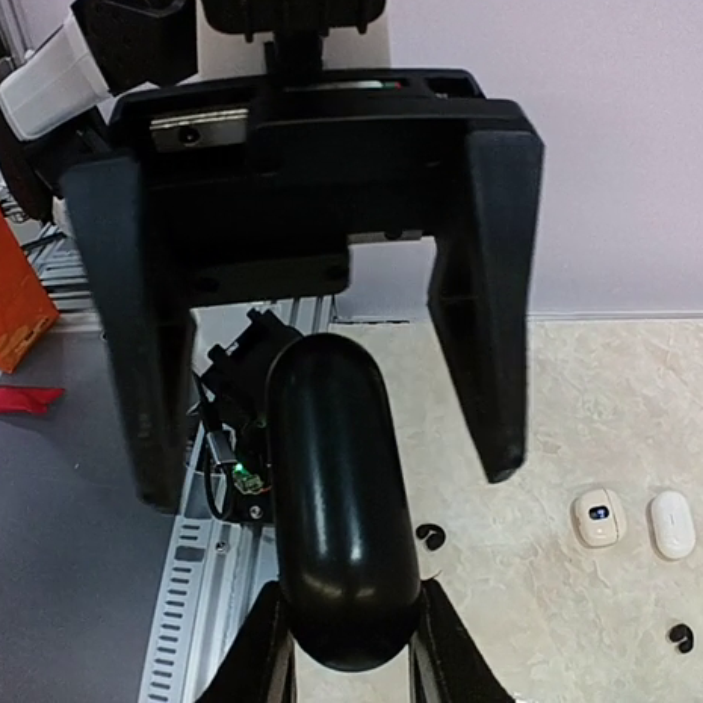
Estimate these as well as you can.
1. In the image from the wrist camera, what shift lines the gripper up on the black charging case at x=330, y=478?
Left: 0.4 cm / up: 3.2 cm.
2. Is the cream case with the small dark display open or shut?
Shut
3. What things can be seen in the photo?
A glossy black rounded object held in a gripper, another black gripper or robot arm, two small pale cases, two small black earbud-like pieces, a metal rail and an orange object.
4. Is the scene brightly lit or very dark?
Brightly lit
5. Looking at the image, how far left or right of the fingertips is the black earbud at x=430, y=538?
Right: 7.4 cm.
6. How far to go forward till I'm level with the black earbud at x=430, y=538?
24.8 cm.
